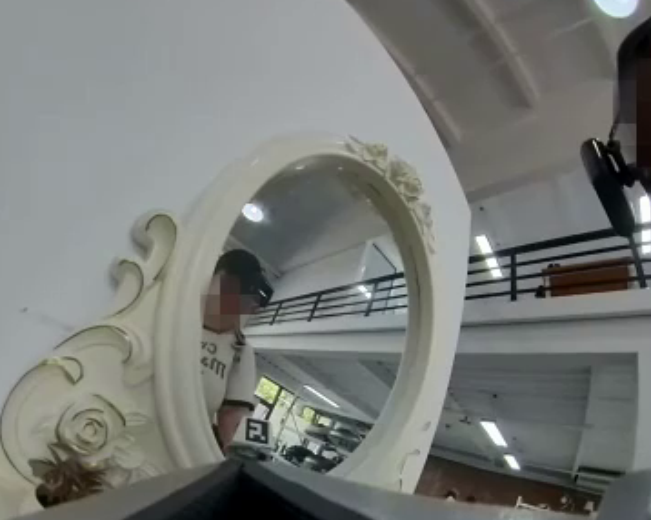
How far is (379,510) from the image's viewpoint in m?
0.060

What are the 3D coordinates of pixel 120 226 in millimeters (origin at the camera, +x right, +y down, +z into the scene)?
(-219, -49, 251)

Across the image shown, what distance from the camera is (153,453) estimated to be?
18.7cm

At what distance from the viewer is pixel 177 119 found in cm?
32.2

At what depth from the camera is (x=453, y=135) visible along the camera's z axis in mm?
4661

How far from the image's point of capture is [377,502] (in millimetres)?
65

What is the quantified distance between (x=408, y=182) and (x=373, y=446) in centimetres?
51.8

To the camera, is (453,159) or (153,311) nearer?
(153,311)

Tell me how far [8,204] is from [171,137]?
0.209 metres

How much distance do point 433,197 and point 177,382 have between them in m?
0.824

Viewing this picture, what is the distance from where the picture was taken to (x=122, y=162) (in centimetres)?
26.3

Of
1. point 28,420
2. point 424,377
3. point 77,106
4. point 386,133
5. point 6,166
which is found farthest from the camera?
point 386,133

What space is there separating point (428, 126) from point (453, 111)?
4.231 m

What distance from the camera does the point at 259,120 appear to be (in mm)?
417

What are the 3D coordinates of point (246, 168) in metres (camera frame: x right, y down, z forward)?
(-0.095, -0.121, 0.344)

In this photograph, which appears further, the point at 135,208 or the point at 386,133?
the point at 386,133

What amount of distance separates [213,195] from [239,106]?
187mm

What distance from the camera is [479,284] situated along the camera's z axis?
3419 mm

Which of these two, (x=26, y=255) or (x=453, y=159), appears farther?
(x=453, y=159)

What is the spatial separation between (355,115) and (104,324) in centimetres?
63.3

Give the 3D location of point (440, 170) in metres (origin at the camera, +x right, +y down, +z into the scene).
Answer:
(0.397, -0.311, 0.971)

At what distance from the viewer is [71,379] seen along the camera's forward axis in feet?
0.517

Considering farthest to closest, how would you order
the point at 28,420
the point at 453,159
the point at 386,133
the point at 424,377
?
the point at 453,159
the point at 386,133
the point at 424,377
the point at 28,420
